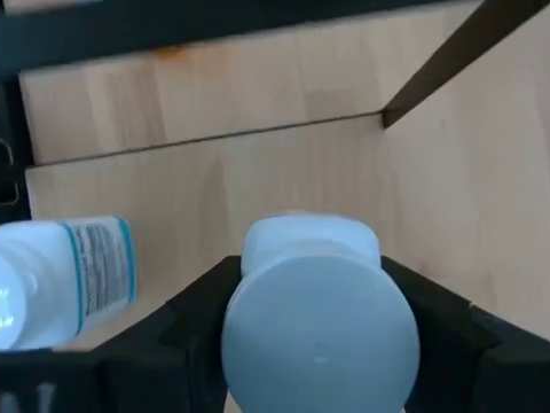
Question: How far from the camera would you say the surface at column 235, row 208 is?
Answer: 7.8 in

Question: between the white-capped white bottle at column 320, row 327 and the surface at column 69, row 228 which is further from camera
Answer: the surface at column 69, row 228

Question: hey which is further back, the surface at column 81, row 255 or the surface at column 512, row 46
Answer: the surface at column 512, row 46

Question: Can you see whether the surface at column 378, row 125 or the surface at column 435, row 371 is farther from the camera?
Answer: the surface at column 378, row 125

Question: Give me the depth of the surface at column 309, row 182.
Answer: 7.7 in

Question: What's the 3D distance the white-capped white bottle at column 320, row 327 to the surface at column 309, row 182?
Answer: 5.1 in

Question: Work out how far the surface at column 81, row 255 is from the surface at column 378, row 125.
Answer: 6.0 in

